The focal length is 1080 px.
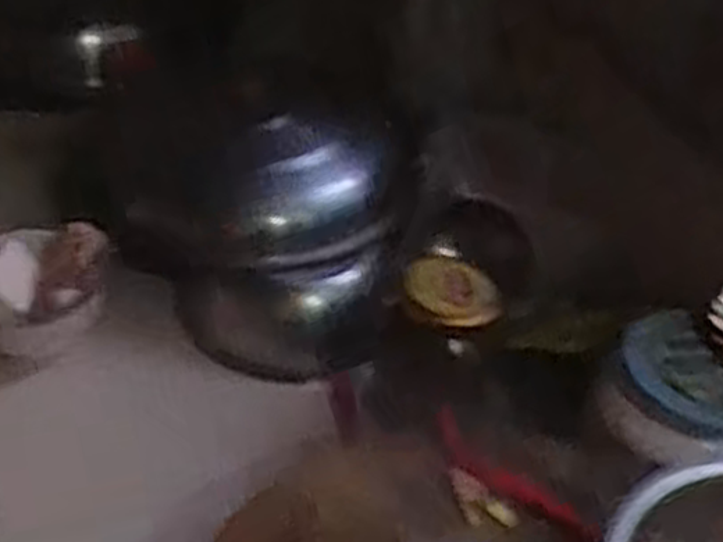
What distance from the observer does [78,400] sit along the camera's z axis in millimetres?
948

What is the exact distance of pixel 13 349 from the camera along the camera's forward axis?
0.922 metres

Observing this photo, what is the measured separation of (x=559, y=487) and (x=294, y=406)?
0.293 meters

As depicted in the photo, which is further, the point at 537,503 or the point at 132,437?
the point at 132,437

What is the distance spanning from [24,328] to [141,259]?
4.74 inches

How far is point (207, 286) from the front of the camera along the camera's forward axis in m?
0.969

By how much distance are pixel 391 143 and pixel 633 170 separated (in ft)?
0.812

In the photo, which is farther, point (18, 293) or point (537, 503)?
point (18, 293)

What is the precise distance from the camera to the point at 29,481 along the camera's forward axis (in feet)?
3.142

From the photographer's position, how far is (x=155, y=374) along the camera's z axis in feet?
3.114

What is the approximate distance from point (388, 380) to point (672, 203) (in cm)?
34.2

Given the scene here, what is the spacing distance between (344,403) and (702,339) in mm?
324

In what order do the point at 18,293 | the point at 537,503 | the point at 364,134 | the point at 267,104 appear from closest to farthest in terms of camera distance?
the point at 537,503 → the point at 18,293 → the point at 364,134 → the point at 267,104

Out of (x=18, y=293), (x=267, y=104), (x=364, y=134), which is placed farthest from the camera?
(x=267, y=104)

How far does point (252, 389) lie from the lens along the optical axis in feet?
3.165

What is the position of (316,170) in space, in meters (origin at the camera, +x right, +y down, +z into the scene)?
(-0.041, -0.091, 0.974)

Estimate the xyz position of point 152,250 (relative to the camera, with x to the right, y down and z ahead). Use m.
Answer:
(-0.190, -0.018, 0.973)

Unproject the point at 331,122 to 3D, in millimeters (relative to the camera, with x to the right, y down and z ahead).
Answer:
(-29, -140, 1025)

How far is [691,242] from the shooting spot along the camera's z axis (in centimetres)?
107.3

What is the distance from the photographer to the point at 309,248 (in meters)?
0.966

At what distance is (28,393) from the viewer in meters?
0.938

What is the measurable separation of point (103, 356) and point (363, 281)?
238mm
